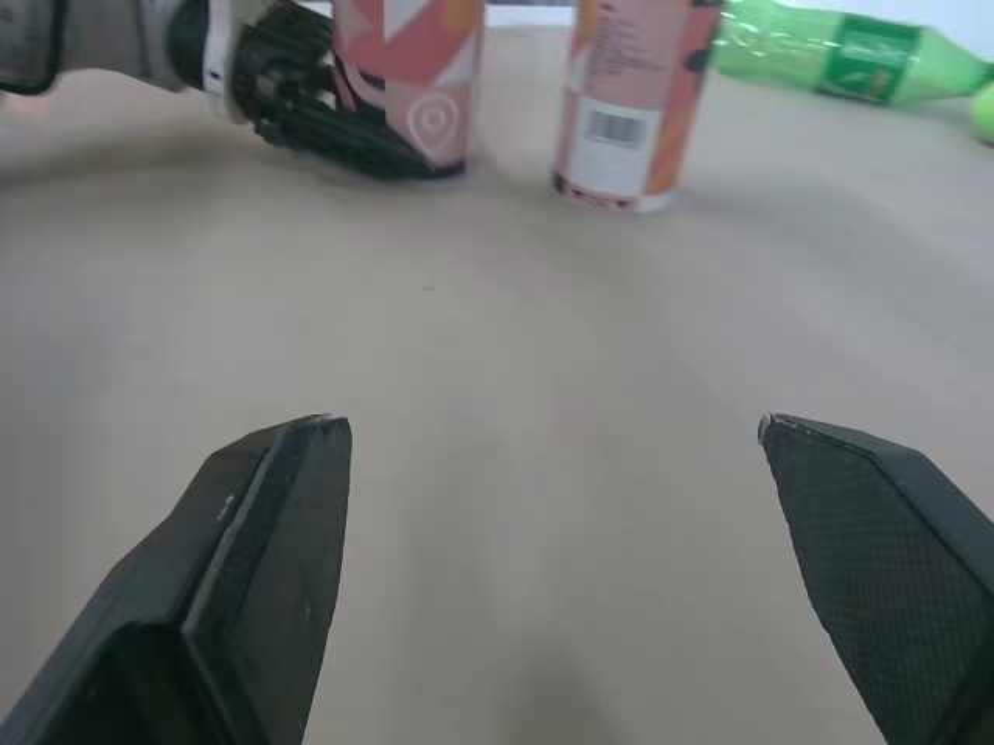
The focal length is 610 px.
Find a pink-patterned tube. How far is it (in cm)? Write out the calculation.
Pixel: (406, 53)
Endpoints: (337, 87), (476, 87)
Apparent size = 476 - 337 = 139 px
Real size ≈ 6.7 cm
Depth = focal length * real size / apparent size = 610 * 6.7 / 139 = 29.4 cm
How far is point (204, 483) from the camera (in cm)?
6.8
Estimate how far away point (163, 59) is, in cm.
28.5
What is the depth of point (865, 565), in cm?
7.4
